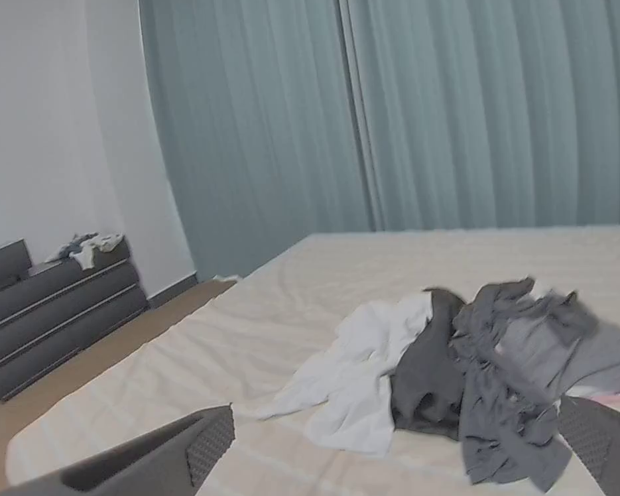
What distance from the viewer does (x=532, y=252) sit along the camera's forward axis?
935 mm

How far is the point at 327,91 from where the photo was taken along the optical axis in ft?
5.570

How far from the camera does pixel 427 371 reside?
45.8cm

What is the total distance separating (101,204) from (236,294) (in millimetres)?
1733

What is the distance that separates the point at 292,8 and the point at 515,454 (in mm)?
2041

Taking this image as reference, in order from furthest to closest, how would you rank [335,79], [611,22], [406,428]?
[335,79] > [611,22] > [406,428]

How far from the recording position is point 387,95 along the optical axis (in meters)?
1.536

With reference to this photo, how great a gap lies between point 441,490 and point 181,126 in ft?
8.189

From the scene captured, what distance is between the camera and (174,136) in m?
2.375

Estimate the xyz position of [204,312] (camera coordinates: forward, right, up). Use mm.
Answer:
(1117, -345, -208)

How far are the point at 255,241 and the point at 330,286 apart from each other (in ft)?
4.420

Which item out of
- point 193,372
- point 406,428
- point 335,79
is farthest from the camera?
point 335,79

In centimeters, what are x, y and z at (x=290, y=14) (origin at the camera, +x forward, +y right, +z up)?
(165.0, -15.6, 124.3)

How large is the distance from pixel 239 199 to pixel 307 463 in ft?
6.473

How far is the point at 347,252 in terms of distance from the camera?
136.5 centimetres

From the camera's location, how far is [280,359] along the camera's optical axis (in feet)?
2.501

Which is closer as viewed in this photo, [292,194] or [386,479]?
[386,479]

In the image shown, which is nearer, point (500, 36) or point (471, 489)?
point (471, 489)

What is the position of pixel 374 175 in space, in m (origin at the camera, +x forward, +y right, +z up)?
(1.701, 0.324, 0.370)

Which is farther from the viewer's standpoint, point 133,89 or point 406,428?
point 133,89

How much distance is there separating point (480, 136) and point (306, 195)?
3.349ft

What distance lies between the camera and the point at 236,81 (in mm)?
1978

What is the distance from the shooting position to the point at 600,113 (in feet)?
3.519
